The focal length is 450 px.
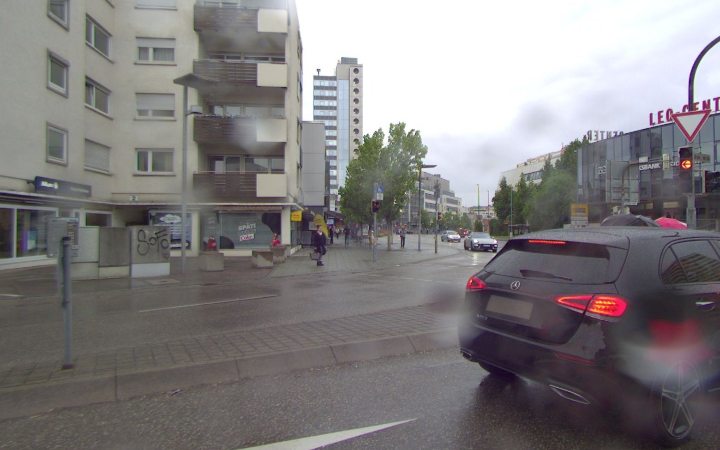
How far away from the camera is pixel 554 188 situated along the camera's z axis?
6667 centimetres

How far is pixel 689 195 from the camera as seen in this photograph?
46.7 metres

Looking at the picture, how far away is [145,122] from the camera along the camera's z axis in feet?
77.0

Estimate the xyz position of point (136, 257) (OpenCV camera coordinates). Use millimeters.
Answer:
(-6727, 953, 13970)

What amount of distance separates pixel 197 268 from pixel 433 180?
19.8 m

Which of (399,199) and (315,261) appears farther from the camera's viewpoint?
(399,199)

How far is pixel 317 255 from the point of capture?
61.3 feet

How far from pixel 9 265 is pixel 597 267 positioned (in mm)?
16944

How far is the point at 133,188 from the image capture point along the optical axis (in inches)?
927

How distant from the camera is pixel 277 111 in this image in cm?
2367

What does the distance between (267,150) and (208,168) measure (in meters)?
3.57

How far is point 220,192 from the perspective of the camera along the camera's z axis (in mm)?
23835

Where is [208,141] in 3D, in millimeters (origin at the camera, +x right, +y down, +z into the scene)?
(-8273, -4408, 25163)

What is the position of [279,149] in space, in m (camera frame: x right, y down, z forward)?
(-4.50, -4.04, 25.57)

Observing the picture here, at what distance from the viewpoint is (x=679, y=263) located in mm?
3314

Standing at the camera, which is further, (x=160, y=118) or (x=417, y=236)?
(x=417, y=236)

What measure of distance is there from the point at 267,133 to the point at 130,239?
11105 millimetres

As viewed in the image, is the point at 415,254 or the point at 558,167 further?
the point at 558,167

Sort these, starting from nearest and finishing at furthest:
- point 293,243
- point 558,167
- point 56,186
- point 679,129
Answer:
point 679,129, point 56,186, point 293,243, point 558,167

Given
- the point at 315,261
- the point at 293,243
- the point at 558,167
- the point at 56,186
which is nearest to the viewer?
the point at 315,261

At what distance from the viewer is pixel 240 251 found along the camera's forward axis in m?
23.8

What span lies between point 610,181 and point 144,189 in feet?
86.9

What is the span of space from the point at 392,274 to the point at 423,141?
21.2 m
